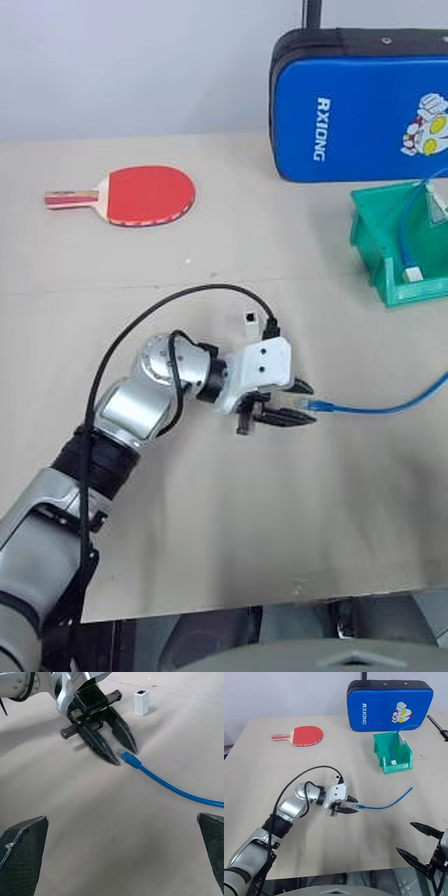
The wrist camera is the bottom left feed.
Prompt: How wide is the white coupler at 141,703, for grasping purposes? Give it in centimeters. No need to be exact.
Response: approx. 2cm

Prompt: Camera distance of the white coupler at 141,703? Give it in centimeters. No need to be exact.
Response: approx. 32cm

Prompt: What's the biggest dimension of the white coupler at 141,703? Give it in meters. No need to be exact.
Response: approx. 0.04m

